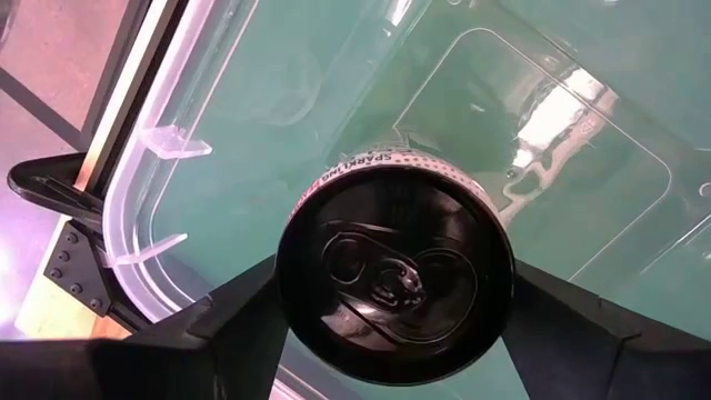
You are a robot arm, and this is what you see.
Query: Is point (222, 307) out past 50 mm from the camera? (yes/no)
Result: yes
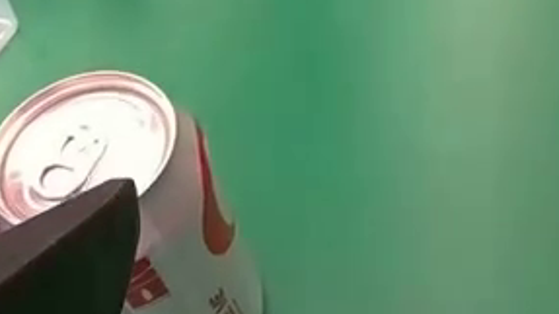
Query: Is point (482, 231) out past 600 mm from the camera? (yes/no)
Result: no
